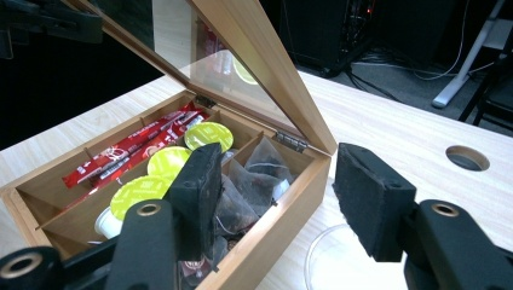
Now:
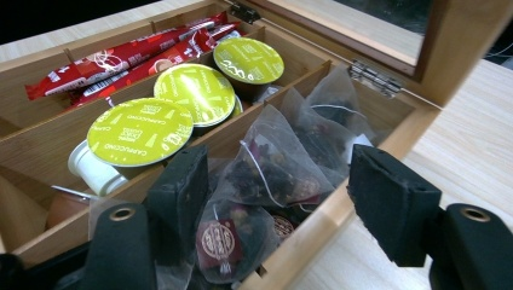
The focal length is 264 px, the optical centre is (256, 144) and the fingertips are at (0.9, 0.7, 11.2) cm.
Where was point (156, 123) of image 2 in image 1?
[151, 193]
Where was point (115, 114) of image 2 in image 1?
[125, 190]
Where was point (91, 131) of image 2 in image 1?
[112, 203]
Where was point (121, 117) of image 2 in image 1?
[129, 192]
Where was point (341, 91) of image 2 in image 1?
[268, 153]
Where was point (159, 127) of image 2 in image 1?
[153, 195]
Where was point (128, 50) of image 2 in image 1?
[127, 143]
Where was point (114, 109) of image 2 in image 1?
[124, 187]
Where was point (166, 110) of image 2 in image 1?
[156, 183]
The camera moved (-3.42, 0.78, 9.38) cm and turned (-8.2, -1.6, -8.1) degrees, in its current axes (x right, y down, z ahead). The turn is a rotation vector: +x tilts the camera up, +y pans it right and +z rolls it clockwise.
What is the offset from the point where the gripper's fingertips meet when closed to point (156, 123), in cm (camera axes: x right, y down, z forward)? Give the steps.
In image 1: (151, 193)
Lens distortion: small
Corrected for the turn = (151, 193) rotated by (8.2, 1.6, 8.1) degrees = (158, 140)
Disparity in y = 140 - 123 = 17 px
Pixels from centre = 140 - 144 = -4 px
Depth = (focal length * move down - pixels from centre * move ahead) / disparity = (264 * 0.78 - (-4) * 9.38) / 17 = (205.92 - (-37.52)) / 17 = 243.44 / 17 = 14.3 cm
Right of the camera = (x - centre x) * depth / focal length = (156 - 256) * 14.3 / 264 = -5.4 cm
Down from the camera = (y - centre y) * depth / focal length = (123 - 144) * 14.3 / 264 = -1.1 cm
Offset = (right, down, depth) - fingertips = (-5.4, -1.1, 14.3) - (0.9, 0.7, 11.2) = (-6.3, -1.8, 3.1) cm
Would closing now pinch that exact spot? no
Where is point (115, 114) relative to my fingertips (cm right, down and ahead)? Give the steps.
In image 1: (125, 190)
Lens distortion: small
Corrected for the turn = (125, 190) rotated by (8.2, 1.6, 8.1) degrees = (133, 134)
Disparity in y = 134 - 114 = 20 px
Pixels from centre = 134 - 144 = -10 px
Depth = (focal length * move down - pixels from centre * move ahead) / disparity = (264 * 0.78 - (-10) * 9.38) / 20 = (205.92 - (-93.8)) / 20 = 299.72 / 20 = 15.0 cm
Right of the camera = (x - centre x) * depth / focal length = (115 - 256) * 15.0 / 264 = -8.0 cm
Down from the camera = (y - centre y) * depth / focal length = (114 - 144) * 15.0 / 264 = -1.7 cm
Offset = (right, down, depth) - fingertips = (-8.0, -1.7, 15.0) - (0.9, 0.7, 11.2) = (-8.9, -2.4, 3.8) cm
Would closing now pinch that exact spot? no
